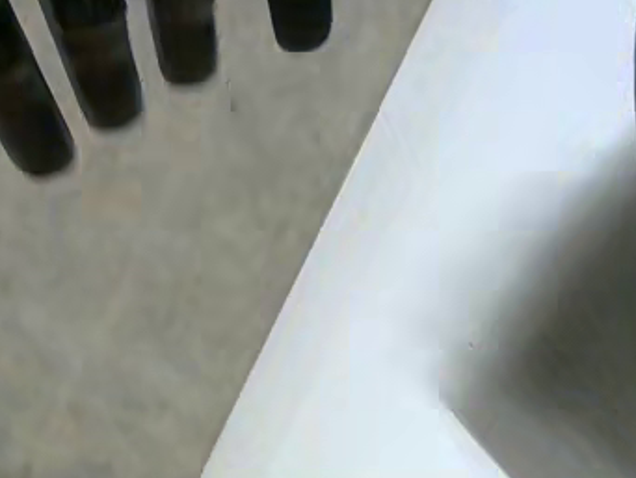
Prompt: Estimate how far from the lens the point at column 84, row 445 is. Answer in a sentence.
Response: In camera coordinates, the point at column 84, row 445 has a depth of 58.6 centimeters.

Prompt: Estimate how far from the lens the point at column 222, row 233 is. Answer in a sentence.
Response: In camera coordinates, the point at column 222, row 233 has a depth of 57.3 centimeters.

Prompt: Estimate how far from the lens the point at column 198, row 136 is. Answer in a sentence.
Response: In camera coordinates, the point at column 198, row 136 has a depth of 55.6 centimeters.

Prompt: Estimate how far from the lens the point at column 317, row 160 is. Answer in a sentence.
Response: In camera coordinates, the point at column 317, row 160 has a depth of 57.6 centimeters.

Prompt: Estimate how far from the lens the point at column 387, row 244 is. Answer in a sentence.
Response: In camera coordinates, the point at column 387, row 244 has a depth of 41.4 centimeters.

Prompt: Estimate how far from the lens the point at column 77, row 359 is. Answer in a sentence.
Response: In camera coordinates, the point at column 77, row 359 has a depth of 57.1 centimeters.

